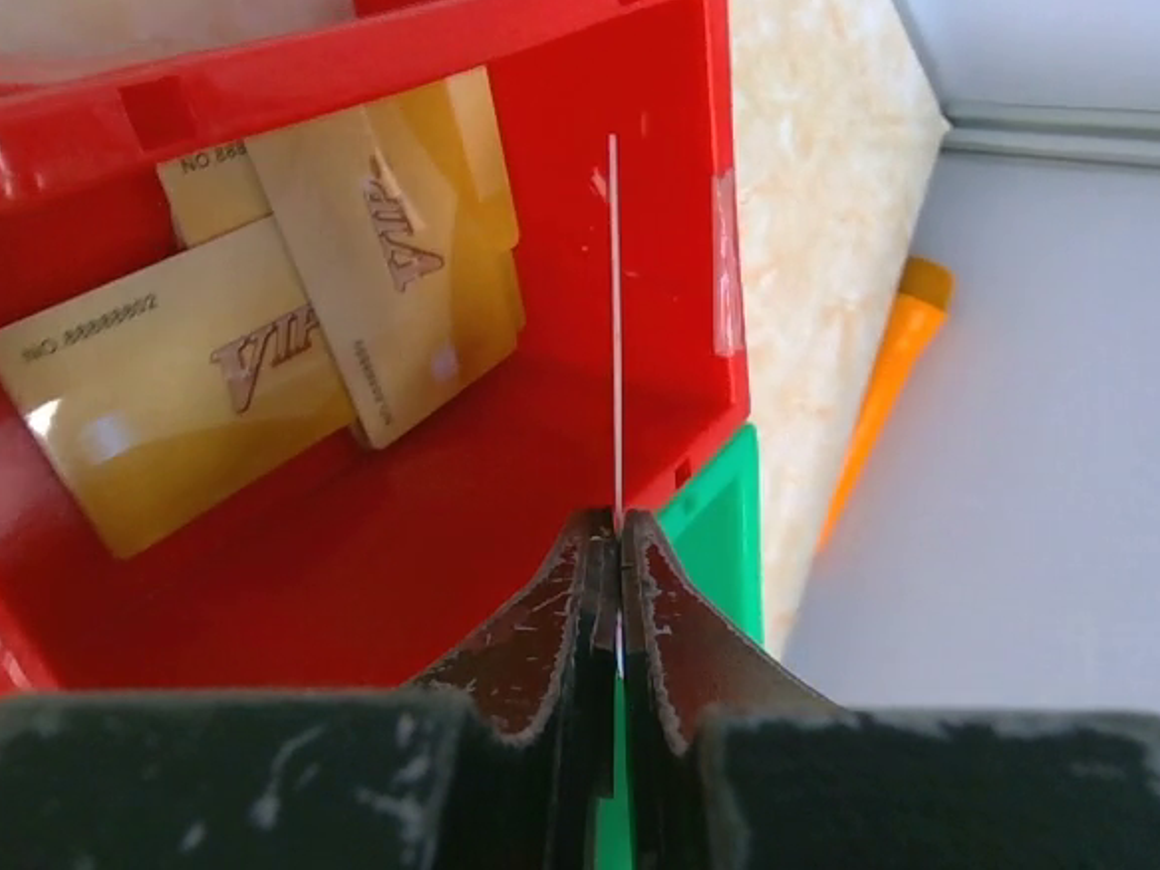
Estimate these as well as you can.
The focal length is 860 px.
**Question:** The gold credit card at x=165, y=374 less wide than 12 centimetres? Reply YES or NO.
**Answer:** YES

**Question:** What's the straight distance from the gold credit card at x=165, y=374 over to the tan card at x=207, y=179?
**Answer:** approximately 4.0 centimetres

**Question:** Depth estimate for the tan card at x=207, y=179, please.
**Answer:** approximately 16.8 centimetres

